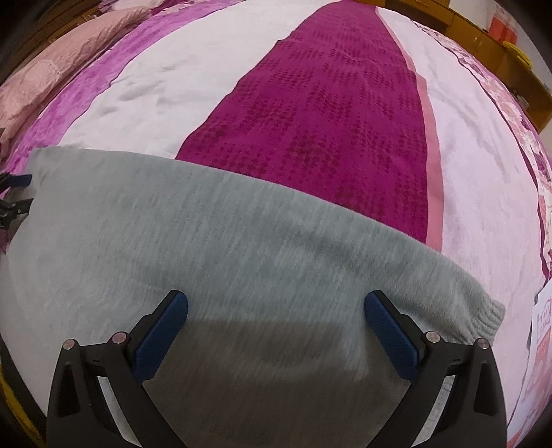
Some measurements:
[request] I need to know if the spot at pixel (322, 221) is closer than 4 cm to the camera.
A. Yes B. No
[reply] B.
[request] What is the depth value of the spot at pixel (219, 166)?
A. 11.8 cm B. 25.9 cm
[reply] A.
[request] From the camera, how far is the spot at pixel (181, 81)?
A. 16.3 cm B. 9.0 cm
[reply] A.
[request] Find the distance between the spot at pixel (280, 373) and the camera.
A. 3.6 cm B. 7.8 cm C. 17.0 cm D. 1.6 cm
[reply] B.
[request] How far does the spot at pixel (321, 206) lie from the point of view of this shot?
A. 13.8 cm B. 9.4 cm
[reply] B.
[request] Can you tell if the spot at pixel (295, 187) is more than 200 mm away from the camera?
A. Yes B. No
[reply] B.
